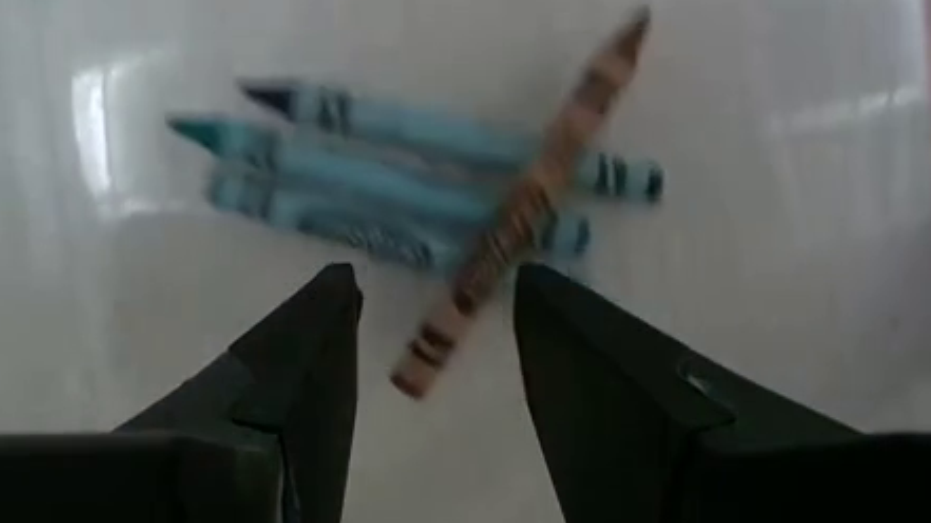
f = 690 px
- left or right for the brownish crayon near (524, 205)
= right
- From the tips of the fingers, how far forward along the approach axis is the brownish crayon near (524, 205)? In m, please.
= 0.013
